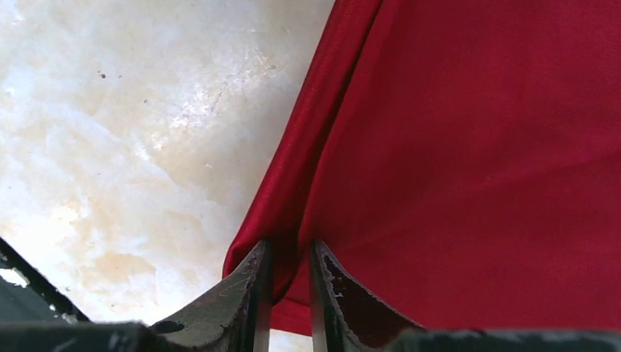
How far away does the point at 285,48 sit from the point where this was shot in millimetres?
The depth is 135 millimeters.
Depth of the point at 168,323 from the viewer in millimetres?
Estimated at 72 millimeters.
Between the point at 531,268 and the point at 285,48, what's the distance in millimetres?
Approximately 127 millimeters.
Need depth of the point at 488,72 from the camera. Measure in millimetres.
Maybe 135 millimeters.
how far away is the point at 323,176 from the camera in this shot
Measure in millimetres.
Roughly 143 millimeters.
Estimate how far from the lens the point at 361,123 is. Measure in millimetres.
Estimated at 139 millimeters.
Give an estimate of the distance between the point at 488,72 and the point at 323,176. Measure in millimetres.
About 65 millimeters.
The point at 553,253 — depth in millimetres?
I'd say 157 millimeters.
